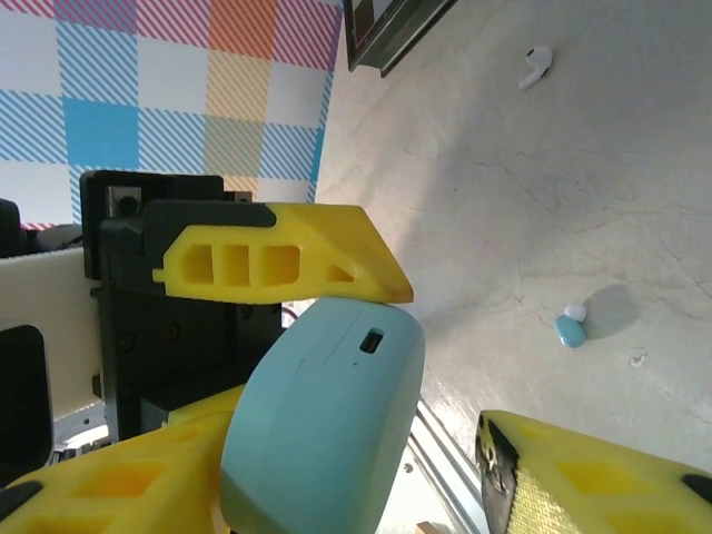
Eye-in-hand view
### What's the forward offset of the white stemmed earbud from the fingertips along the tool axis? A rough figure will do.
0.25 meters

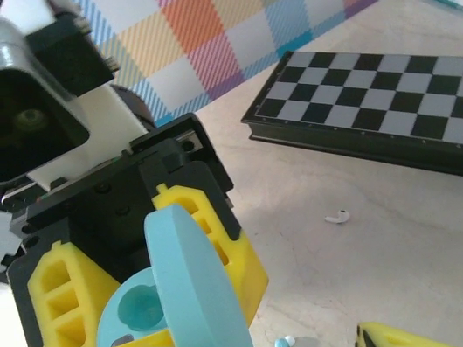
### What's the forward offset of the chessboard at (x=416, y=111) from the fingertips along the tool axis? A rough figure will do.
0.40 meters

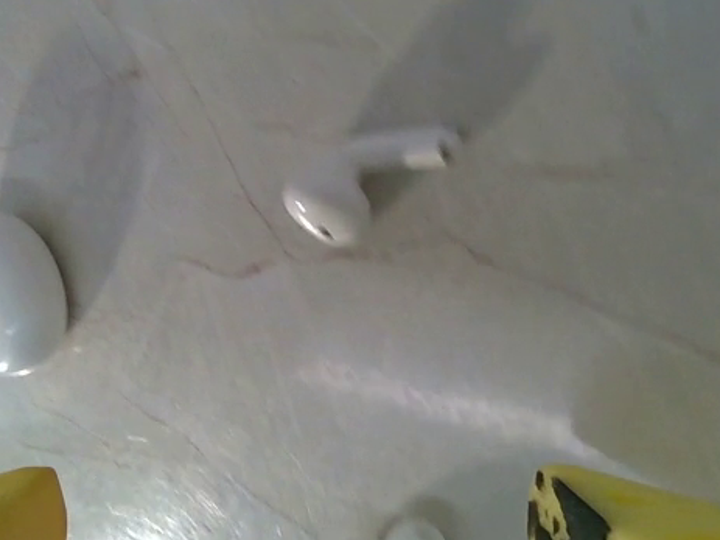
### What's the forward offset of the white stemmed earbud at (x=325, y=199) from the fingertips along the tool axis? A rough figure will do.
0.04 meters

